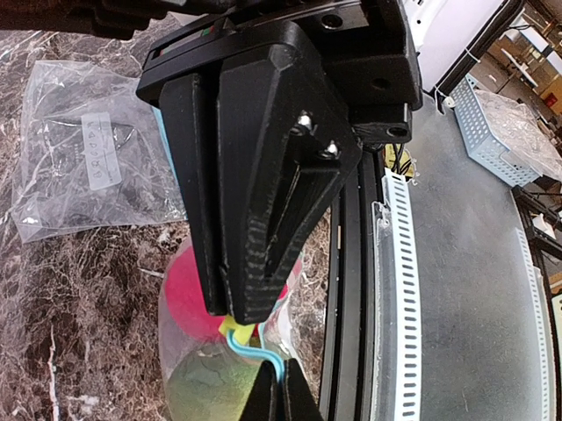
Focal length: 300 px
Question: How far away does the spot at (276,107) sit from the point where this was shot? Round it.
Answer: around 7 centimetres

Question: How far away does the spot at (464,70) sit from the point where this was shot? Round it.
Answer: around 55 centimetres

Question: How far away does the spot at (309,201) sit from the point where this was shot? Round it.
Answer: around 11 centimetres

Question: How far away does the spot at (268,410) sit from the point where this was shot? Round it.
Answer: around 6 centimetres

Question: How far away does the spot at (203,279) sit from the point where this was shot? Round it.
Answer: around 9 centimetres

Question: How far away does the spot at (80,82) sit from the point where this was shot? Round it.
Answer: around 32 centimetres

